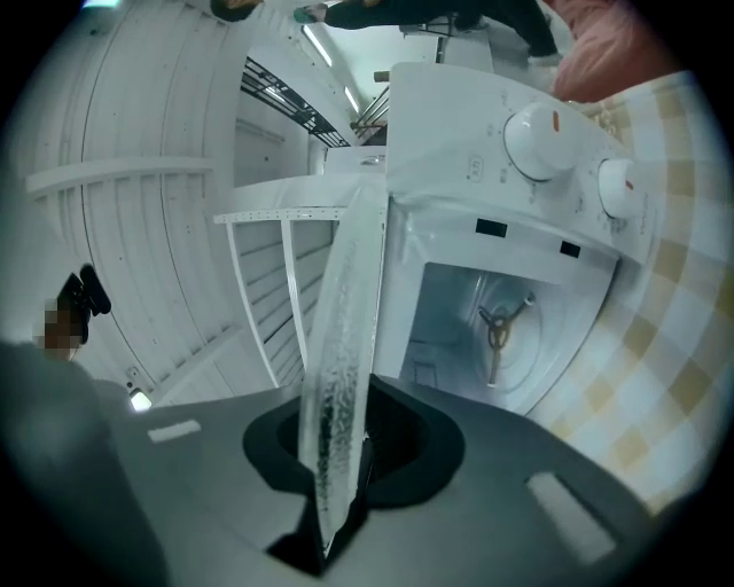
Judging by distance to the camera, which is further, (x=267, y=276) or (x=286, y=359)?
(x=286, y=359)

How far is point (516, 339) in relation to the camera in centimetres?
21.2

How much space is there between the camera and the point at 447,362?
1.297 ft

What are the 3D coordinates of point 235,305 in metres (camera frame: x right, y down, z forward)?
(-1.618, 0.191, 1.867)

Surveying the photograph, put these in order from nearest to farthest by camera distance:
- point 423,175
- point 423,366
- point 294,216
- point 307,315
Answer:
1. point 423,175
2. point 423,366
3. point 294,216
4. point 307,315

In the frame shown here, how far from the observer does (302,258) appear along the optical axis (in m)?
0.915

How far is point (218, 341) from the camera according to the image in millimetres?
1642

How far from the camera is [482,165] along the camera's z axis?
0.214ft

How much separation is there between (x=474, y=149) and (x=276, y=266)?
146.2 cm

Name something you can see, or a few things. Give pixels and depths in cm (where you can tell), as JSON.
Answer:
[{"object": "glass turntable plate", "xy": [345, 322]}, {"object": "open microwave", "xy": [459, 145], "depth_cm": 6.4}]

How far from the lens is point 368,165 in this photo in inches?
101.89

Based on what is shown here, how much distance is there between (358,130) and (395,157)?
5187 millimetres

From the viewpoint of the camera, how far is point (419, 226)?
0.373 feet

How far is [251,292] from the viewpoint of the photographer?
1059mm

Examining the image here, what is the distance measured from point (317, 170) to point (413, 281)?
7005mm

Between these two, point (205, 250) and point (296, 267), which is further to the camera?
point (205, 250)

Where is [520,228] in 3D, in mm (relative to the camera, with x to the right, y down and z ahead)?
(110, -44, 95)

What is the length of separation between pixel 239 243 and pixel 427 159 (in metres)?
1.156
